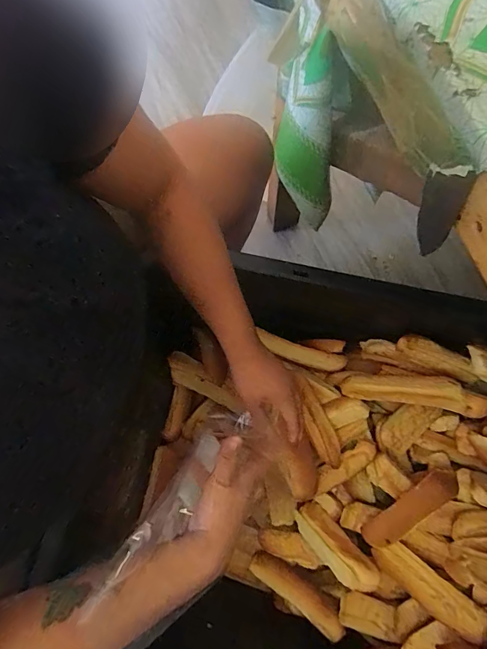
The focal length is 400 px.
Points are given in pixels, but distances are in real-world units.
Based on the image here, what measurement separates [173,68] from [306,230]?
0.58 meters

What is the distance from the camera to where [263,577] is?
581 mm

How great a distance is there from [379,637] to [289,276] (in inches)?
18.35

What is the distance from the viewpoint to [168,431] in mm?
631

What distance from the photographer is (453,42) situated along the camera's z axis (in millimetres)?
247

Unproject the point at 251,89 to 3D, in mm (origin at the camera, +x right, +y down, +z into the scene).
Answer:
(18, -576, 986)

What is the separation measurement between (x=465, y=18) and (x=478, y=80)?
0.05m

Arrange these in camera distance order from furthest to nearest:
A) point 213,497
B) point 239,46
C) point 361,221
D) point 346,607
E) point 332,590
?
point 239,46, point 361,221, point 332,590, point 346,607, point 213,497

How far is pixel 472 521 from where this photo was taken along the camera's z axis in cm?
48.9

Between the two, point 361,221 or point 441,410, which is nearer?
point 441,410

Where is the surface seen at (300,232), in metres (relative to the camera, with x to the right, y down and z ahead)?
(0.127, -0.204, 0.891)

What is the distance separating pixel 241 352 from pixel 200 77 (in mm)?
888

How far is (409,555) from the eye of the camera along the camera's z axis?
0.52 meters

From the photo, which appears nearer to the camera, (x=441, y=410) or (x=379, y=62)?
(x=379, y=62)

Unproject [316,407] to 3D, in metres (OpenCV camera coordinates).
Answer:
(0.105, 0.120, 0.580)

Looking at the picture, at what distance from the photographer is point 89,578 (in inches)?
12.95

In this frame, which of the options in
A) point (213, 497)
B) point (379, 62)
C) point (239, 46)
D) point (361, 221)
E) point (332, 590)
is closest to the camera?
point (379, 62)

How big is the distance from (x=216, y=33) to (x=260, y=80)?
177mm

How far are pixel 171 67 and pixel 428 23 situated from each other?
0.98 meters

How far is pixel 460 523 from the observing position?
487 millimetres

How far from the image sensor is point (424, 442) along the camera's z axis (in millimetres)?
562

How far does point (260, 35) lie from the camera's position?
94.2 cm
